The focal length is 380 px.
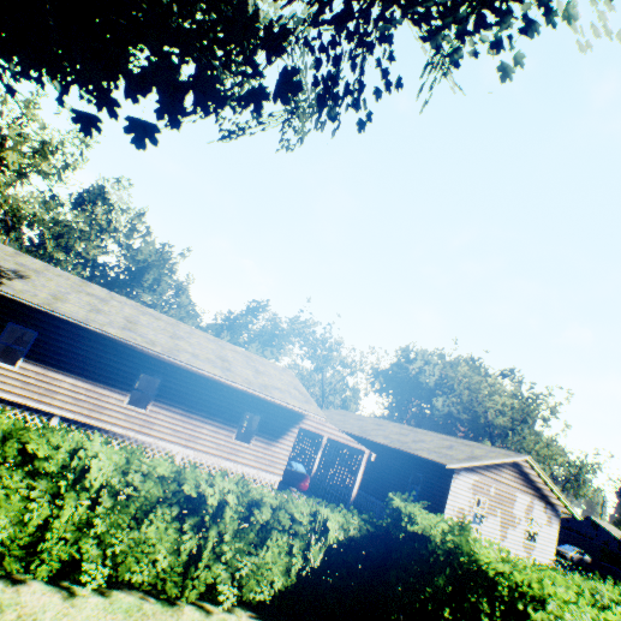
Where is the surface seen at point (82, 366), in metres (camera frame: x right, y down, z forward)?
(-9.20, 2.31, 15.83)

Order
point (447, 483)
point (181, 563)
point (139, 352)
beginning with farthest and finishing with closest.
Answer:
point (447, 483) > point (139, 352) > point (181, 563)

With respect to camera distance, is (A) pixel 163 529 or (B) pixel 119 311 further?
(B) pixel 119 311

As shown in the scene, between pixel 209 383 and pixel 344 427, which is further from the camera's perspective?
pixel 344 427

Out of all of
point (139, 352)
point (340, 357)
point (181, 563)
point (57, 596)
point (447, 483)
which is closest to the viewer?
point (57, 596)

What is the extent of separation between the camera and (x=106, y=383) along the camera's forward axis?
53.0 feet

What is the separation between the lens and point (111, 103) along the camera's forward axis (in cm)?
775

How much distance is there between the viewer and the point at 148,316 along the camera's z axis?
2022cm

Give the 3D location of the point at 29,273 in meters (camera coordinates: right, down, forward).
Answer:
(-12.21, -1.59, 17.15)

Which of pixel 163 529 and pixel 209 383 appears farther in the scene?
pixel 209 383

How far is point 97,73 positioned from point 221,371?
12.5 m

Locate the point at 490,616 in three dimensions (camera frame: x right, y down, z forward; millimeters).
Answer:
(2764, 4694, 5765)

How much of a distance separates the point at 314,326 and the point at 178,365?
4397 cm

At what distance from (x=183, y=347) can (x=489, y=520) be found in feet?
63.8

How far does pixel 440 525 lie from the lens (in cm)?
851

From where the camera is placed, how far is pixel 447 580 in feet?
21.7

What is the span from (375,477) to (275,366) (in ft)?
33.6

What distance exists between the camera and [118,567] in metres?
7.37

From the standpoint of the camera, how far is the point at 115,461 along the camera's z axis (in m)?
7.36

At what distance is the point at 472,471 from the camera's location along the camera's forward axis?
70.0ft

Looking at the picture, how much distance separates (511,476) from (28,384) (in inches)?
990

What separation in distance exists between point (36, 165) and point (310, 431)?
28717mm

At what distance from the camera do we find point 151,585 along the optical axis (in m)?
7.56
